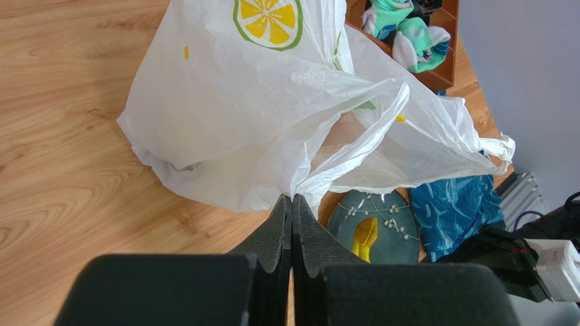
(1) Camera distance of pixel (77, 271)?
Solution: Roughly 341 millimeters.
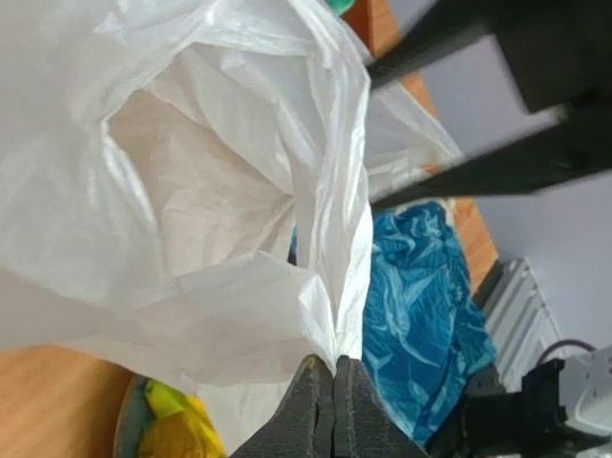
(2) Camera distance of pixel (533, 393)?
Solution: Roughly 661 millimeters.
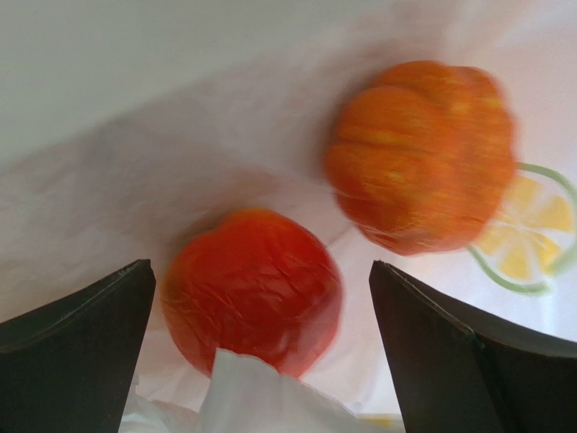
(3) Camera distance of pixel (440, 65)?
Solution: Roughly 155 millimeters.
